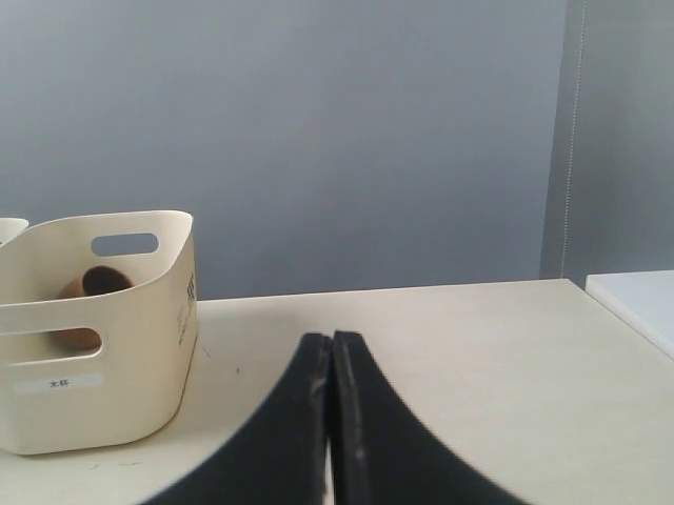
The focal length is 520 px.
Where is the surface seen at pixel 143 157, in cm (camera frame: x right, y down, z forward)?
(-33.1, -12.5, 90.0)

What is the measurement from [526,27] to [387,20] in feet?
0.799

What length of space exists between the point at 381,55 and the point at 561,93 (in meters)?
0.333

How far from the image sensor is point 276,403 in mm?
85

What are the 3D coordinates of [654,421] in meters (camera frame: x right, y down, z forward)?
(0.271, 0.163, 0.445)

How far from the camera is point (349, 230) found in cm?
97.4

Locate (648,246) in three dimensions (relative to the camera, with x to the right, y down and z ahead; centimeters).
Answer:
(52.8, 2.9, 88.5)

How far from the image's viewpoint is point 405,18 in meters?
0.882

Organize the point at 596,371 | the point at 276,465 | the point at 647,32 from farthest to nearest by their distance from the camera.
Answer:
the point at 647,32, the point at 596,371, the point at 276,465

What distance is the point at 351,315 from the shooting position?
25.43 inches

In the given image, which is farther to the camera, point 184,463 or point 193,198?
point 193,198

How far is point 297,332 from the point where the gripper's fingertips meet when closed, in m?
0.498

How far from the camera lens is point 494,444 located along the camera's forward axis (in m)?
0.427

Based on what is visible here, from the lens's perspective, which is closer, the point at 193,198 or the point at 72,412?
the point at 72,412

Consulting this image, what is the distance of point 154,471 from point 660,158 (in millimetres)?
845

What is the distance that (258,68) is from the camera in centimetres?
87.9

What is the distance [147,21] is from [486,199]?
66.2 cm

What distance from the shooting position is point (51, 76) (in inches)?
33.49

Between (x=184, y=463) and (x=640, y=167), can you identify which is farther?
(x=640, y=167)

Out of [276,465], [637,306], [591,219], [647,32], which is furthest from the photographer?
[591,219]

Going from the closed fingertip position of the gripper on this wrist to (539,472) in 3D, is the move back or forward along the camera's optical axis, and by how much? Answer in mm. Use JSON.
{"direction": "forward", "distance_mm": 277}

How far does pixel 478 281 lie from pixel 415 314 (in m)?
0.428

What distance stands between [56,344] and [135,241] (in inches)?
6.51

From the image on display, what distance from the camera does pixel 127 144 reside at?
35.13 inches

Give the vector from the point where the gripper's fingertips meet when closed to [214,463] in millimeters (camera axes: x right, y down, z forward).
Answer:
(-15, -1, -52)

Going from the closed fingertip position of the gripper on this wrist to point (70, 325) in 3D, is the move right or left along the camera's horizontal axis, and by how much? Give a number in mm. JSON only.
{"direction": "left", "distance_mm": 202}

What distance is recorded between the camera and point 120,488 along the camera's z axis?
39.8cm
